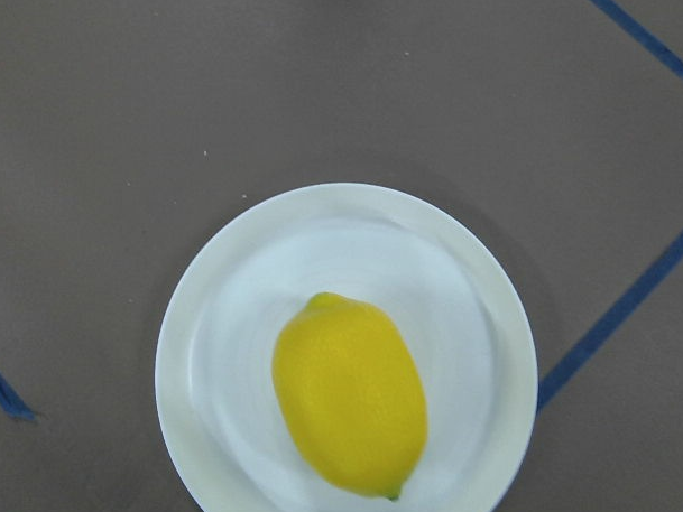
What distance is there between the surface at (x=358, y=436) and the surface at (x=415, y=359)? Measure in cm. 7 cm
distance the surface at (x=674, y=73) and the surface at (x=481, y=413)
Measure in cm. 23 cm
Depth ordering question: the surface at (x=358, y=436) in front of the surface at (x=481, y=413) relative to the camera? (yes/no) Yes
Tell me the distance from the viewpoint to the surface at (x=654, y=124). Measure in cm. 29 cm
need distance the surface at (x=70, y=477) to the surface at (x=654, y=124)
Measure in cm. 37 cm
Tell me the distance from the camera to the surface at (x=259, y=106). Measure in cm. 29 cm
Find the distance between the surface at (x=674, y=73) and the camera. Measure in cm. 30 cm
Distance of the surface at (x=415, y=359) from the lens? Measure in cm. 27 cm
